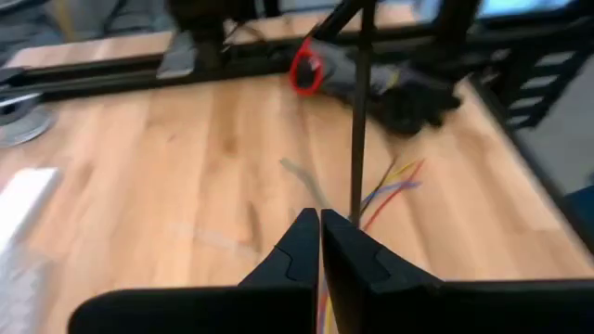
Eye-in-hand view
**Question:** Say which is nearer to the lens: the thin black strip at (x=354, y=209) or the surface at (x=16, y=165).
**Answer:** The thin black strip at (x=354, y=209)

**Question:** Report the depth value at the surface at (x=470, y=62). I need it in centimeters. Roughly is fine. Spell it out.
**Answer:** Forty-five centimetres

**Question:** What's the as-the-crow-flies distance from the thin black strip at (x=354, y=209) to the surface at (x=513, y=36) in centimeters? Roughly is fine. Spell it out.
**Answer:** Thirty-eight centimetres

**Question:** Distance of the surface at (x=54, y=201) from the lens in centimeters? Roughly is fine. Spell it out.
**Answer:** Thirty-six centimetres

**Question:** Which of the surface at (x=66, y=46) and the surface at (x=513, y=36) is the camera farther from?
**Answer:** The surface at (x=66, y=46)

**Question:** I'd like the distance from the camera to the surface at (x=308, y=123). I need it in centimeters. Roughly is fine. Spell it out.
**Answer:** Forty-one centimetres

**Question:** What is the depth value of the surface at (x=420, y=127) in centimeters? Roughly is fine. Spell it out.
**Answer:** Thirty-seven centimetres

